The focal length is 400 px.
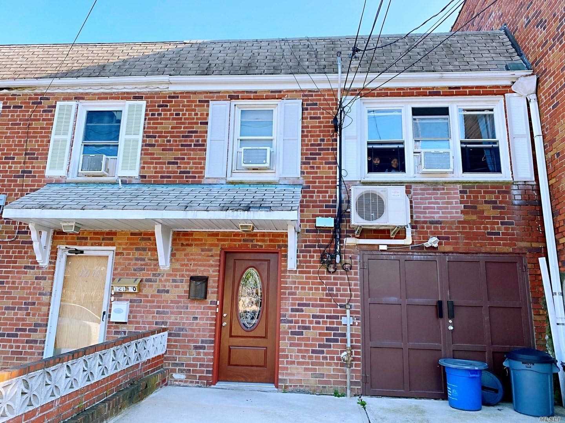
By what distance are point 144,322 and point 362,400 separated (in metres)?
3.55

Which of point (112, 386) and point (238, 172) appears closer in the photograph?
point (112, 386)

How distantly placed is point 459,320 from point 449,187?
212cm

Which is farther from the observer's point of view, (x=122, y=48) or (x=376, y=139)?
(x=122, y=48)

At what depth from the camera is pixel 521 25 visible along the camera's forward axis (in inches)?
289

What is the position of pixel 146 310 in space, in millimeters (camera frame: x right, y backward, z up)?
(-2188, -6391, -1588)

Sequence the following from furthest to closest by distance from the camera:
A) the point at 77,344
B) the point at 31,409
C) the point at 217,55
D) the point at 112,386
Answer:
the point at 217,55, the point at 77,344, the point at 112,386, the point at 31,409

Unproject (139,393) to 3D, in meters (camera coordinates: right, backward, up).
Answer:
(-1.84, -5.10, -2.34)

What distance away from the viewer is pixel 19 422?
322 centimetres

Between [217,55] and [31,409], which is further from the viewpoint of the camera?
[217,55]

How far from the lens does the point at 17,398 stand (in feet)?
10.5

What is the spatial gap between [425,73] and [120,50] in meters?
6.05

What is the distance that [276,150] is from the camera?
6914 mm

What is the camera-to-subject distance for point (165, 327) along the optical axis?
20.6 ft

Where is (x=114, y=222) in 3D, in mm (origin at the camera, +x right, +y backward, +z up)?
(-2582, -6098, -172)

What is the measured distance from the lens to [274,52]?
783 cm

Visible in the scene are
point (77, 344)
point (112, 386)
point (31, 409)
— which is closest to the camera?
point (31, 409)

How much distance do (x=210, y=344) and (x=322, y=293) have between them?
1.94m

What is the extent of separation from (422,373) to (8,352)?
21.1 ft

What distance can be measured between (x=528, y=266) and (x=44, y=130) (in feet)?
28.0

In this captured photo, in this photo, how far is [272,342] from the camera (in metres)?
6.34

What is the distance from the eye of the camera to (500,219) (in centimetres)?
633

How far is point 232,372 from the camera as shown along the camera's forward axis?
20.6ft
